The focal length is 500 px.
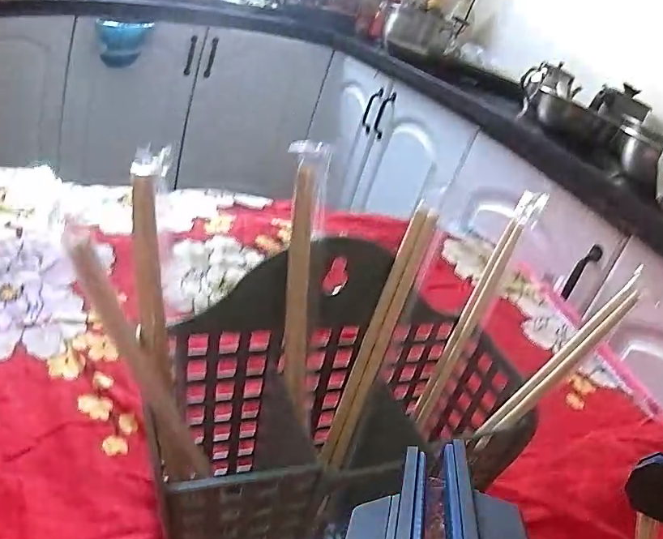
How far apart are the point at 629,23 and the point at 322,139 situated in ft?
3.252

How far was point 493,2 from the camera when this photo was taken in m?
1.659

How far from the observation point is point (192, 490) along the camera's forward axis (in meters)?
0.155

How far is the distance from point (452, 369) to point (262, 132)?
146.0cm

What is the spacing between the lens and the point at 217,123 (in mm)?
1530

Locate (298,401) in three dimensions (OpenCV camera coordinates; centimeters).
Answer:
(-1.5, 5.7, 21.4)

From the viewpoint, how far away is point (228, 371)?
0.229 meters

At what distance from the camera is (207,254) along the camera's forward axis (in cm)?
44.3

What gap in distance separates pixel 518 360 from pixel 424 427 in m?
0.230

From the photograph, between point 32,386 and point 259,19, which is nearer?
point 32,386

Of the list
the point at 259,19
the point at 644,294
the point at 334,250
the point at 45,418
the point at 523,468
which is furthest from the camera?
the point at 259,19

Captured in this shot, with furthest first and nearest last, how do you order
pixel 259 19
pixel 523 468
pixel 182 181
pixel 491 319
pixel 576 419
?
pixel 182 181 > pixel 259 19 > pixel 491 319 > pixel 576 419 > pixel 523 468

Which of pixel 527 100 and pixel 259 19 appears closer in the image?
pixel 527 100

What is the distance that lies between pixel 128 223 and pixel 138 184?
0.962 feet

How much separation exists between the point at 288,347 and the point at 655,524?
0.162 meters

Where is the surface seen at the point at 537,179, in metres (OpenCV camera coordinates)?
(0.316, -0.149, 0.731)

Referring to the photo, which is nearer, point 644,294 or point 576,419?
point 576,419

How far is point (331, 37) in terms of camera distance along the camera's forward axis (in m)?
1.484

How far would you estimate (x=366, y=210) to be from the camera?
4.171 ft

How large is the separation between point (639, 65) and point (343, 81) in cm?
85.2

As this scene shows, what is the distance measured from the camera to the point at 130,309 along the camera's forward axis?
371 mm

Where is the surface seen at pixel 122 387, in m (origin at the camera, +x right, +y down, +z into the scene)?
(-0.142, 0.072, 0.308)

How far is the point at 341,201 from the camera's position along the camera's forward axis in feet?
4.661
